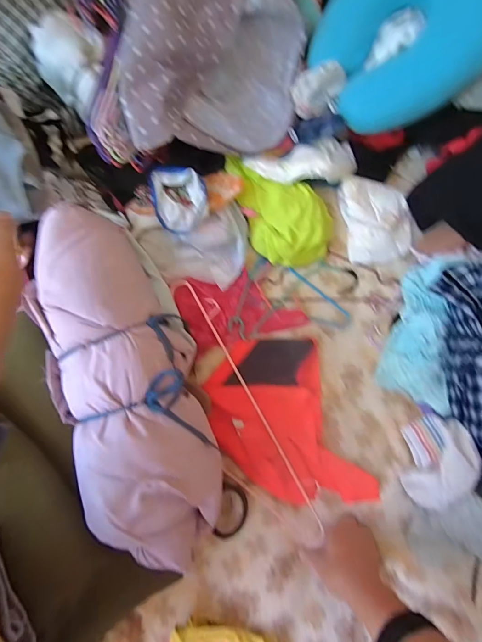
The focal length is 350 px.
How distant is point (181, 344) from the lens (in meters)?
0.509

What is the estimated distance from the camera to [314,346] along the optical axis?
589 mm

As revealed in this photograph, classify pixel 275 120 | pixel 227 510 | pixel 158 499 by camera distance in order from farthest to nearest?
pixel 275 120, pixel 227 510, pixel 158 499

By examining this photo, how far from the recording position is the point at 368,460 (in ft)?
1.898

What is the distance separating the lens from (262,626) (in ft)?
1.759

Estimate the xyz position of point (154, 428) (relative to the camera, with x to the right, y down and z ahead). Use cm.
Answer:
(-10.4, 12.7, 41.9)

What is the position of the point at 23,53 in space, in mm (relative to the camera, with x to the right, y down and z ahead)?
(-374, -462, 550)

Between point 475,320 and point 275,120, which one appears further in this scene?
point 275,120

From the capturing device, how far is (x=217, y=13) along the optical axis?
0.520 m

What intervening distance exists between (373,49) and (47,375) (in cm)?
73.3

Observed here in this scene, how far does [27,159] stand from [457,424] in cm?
75.1

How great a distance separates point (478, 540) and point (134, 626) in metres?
0.488

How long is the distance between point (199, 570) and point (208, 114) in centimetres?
70.6

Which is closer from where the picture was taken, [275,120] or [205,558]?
[205,558]

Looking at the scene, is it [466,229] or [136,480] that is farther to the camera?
[466,229]

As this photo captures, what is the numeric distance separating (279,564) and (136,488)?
293mm

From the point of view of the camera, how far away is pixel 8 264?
0.861 ft

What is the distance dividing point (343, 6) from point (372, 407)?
0.683 metres

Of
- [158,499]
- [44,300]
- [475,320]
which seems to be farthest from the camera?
[475,320]

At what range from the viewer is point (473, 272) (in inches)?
19.72

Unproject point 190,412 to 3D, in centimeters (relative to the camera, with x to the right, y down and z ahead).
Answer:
(-7.2, 12.7, 49.4)

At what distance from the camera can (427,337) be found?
557 mm

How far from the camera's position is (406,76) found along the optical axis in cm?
55.3
